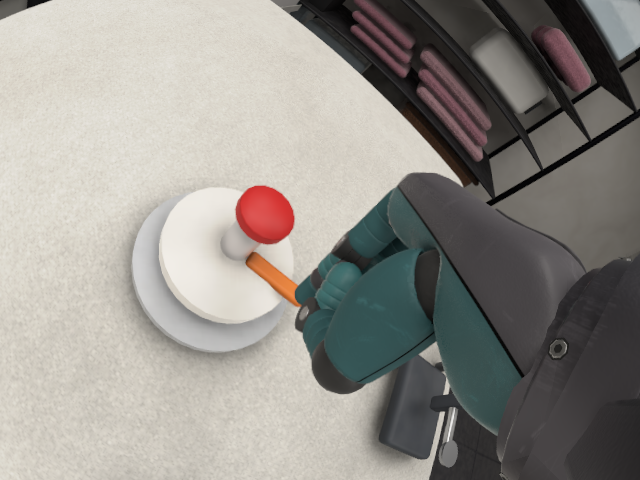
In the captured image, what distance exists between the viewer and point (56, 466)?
0.14 m

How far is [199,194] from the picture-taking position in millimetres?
256

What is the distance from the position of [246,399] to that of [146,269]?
149mm

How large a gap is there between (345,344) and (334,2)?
197.2cm

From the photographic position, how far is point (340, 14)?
5.440ft

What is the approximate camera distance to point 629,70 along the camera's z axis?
1271 mm

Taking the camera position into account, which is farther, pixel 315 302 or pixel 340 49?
pixel 340 49

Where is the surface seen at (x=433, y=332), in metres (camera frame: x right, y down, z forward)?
(0.031, 0.025, 0.080)

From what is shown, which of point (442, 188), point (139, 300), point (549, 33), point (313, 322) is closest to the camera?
point (442, 188)

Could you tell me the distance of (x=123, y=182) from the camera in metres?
0.28

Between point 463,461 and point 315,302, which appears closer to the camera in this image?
point 315,302

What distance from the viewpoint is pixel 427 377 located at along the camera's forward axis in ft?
1.23

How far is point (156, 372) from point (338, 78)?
660 mm

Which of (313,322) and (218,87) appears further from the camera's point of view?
(218,87)

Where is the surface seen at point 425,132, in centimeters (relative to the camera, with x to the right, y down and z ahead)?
(63.9, -65.1, 176.9)

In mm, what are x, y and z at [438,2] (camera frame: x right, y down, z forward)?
(820, -1644, 1651)

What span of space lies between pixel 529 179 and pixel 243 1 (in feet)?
5.87

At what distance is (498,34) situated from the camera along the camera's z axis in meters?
1.32

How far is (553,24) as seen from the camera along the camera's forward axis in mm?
1392

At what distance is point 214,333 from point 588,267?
3.70 meters

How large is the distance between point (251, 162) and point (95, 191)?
0.650ft

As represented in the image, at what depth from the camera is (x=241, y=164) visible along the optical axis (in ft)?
1.25

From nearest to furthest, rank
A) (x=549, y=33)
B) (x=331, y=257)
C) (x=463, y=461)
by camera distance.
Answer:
(x=331, y=257)
(x=549, y=33)
(x=463, y=461)
